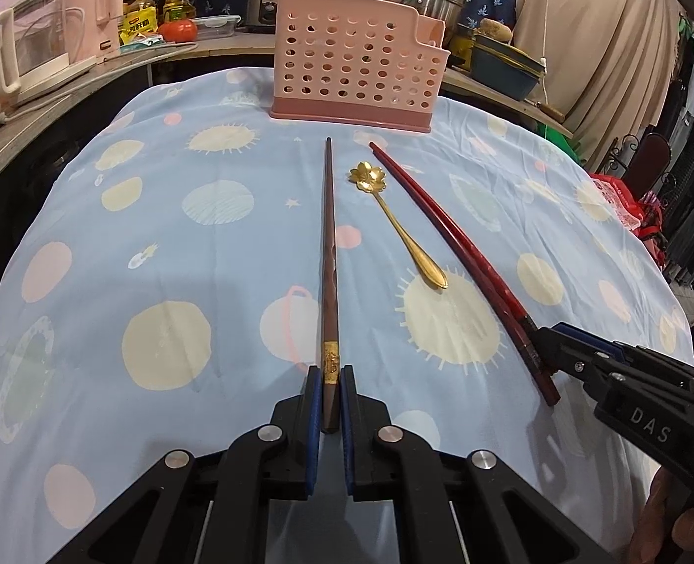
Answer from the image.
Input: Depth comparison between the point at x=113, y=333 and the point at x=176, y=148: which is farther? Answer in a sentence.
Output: The point at x=176, y=148 is further away.
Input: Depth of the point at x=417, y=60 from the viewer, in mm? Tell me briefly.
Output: About 250 millimeters from the camera.
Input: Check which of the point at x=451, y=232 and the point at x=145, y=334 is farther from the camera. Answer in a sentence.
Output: The more distant is the point at x=451, y=232.
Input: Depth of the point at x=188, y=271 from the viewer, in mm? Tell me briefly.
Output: Maybe 144 millimeters.
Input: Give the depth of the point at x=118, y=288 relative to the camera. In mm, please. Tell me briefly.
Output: Maybe 128 millimeters.
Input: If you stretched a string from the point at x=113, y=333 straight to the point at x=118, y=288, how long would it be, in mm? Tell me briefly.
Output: 27 millimeters
